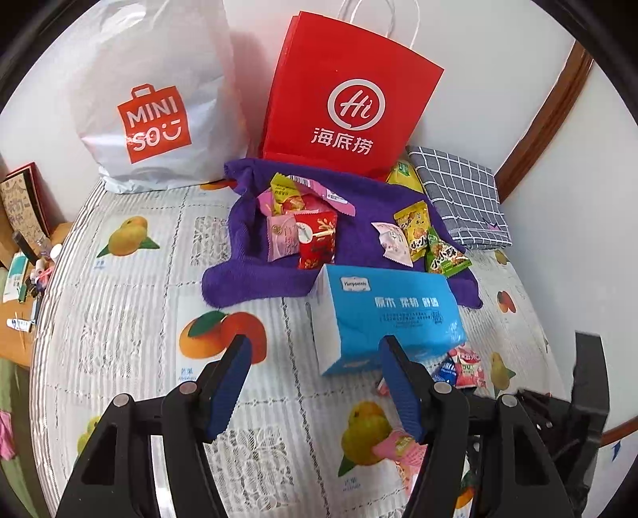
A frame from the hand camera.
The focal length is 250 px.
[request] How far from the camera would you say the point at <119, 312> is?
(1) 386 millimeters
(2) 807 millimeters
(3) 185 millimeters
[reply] 3
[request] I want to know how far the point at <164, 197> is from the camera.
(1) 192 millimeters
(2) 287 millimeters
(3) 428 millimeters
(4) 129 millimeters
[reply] 2
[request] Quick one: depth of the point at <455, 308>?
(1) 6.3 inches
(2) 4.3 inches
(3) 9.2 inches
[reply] 3
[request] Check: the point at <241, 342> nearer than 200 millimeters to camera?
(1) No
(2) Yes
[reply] 2
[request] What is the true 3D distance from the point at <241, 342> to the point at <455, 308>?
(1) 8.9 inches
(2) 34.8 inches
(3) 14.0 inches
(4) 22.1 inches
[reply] 1
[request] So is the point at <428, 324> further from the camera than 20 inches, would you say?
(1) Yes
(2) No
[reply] 2
